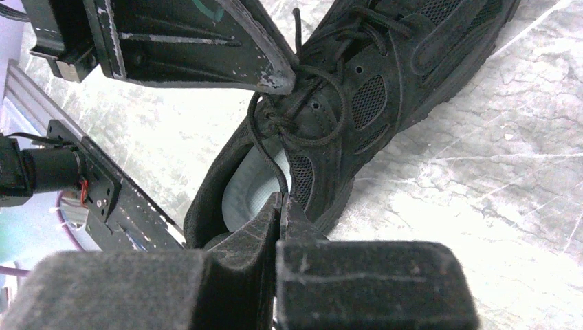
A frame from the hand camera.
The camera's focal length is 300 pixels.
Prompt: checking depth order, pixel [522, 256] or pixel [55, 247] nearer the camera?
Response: Pixel [522, 256] is closer.

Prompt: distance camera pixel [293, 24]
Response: It's about 26.5 centimetres away.

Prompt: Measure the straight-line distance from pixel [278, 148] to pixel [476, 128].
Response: It's about 13.9 centimetres.

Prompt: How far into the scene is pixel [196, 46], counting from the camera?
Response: It's about 13.7 centimetres away.

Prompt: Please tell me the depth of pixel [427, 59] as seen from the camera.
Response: 16.0 centimetres, roughly.

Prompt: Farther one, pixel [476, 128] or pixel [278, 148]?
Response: Pixel [476, 128], it's more distant.

